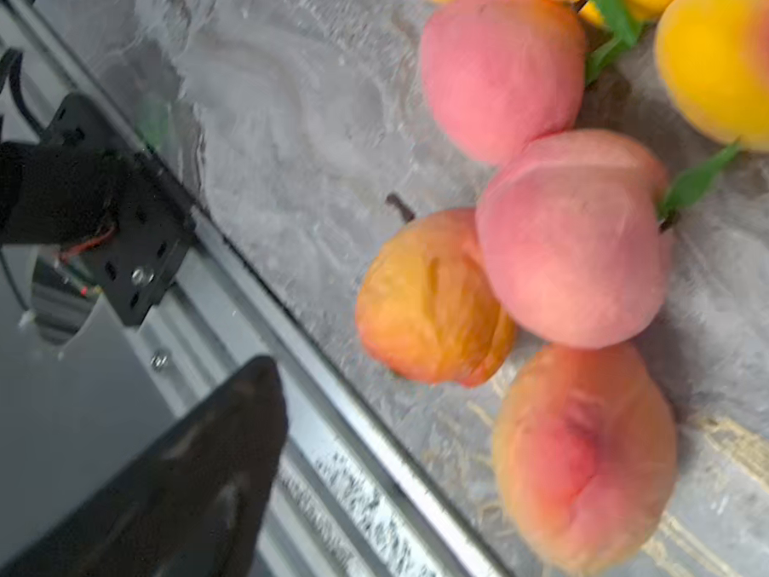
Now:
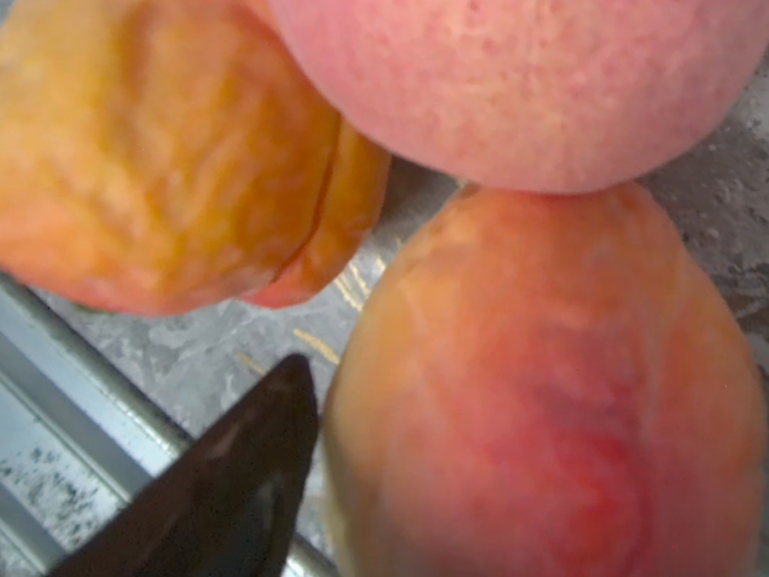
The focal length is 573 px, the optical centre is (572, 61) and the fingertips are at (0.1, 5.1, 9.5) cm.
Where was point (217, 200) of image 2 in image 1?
[458, 336]
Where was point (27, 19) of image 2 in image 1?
[395, 258]
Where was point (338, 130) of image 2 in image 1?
[500, 306]
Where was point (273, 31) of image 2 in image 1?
[479, 266]
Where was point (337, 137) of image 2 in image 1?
[500, 309]
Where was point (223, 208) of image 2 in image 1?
[460, 340]
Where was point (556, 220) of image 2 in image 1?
[582, 358]
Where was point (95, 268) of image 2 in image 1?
[416, 360]
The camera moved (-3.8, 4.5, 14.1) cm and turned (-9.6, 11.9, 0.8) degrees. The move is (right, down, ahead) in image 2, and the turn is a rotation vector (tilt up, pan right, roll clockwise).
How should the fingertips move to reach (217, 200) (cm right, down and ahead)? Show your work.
Same point in image 1: (458, 336)
Lens distortion: small
Without the rotation = (458, 336) rotated by (9.6, -11.9, -0.8) degrees = (342, 241)
Disparity in x = 342 - 217 = 125 px
Pixels from centre = 342 - 572 = -230 px
Depth = (focal length * move right - pixels from centre * move ahead) / disparity = (573 * (-3.8) - (-230) * 14.1) / 125 = (-2177.4 - (-3243)) / 125 = 1065.6 / 125 = 8.5 cm
Right of the camera: about -5.2 cm
Down from the camera: about 1.9 cm
From the fingertips = (right, down, depth) - fingertips = (-5.2, 1.9, 8.5) - (0.1, 5.1, 9.5) = (-5.3, -3.2, -1.0) cm
Is that point where the fingertips would close? no
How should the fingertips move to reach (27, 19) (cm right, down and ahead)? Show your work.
Same point in image 1: (395, 258)
Lens distortion: small
Without the rotation = (395, 258) rotated by (9.6, -11.9, -0.8) degrees = (267, 171)
Disparity in x = 267 - 27 = 240 px
Pixels from centre = 267 - 572 = -305 px
Depth = (focal length * move right - pixels from centre * move ahead) / disparity = (573 * (-3.8) - (-305) * 14.1) / 240 = (-2177.4 - (-4300.5)) / 240 = 2123.1 / 240 = 8.8 cm
Right of the camera = (x - centre x) * depth / focal length = (27 - 572) * 8.8 / 573 = -8.4 cm
Down from the camera = (y - centre y) * depth / focal length = (19 - 61) * 8.8 / 573 = -0.6 cm
From the fingertips = (right, down, depth) - fingertips = (-8.4, -0.6, 8.8) - (0.1, 5.1, 9.5) = (-8.5, -5.7, -0.7) cm
Is that point where the fingertips would close? no
